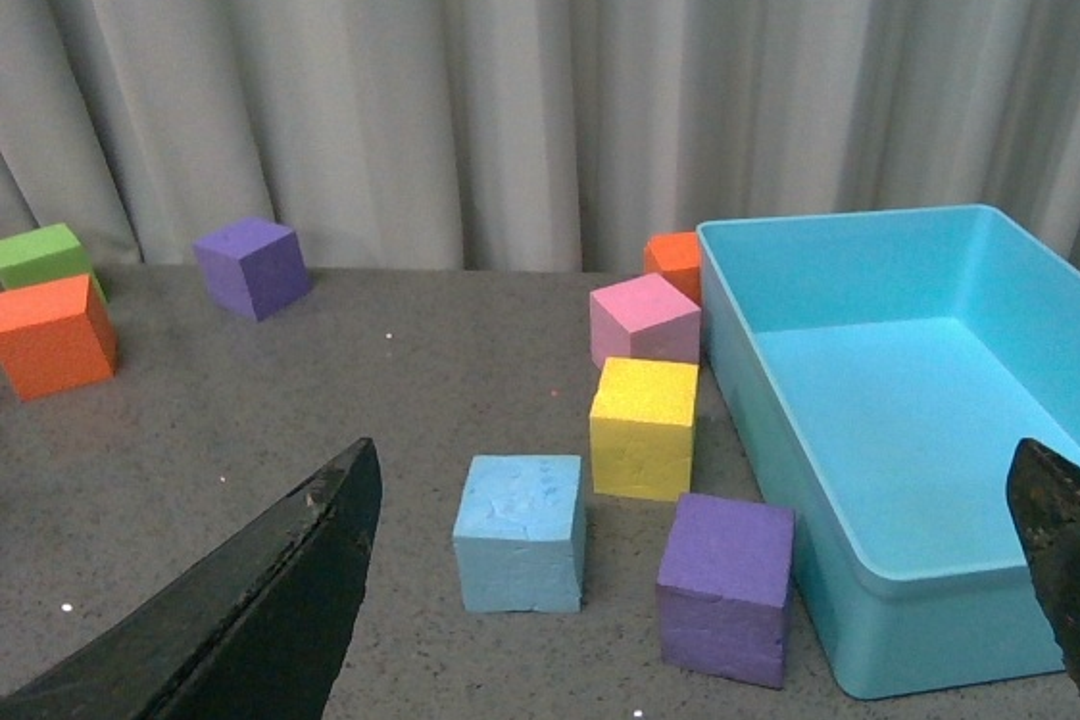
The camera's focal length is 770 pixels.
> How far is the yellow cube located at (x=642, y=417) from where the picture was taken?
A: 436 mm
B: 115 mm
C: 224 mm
A
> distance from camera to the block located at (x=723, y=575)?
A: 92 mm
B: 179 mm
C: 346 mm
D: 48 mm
C
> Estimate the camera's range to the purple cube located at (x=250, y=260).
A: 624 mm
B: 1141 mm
A
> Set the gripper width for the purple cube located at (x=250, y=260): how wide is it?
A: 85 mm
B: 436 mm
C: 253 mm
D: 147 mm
A
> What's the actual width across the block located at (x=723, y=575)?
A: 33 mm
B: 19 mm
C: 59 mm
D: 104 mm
C
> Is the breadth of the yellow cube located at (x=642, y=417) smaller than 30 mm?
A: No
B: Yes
A
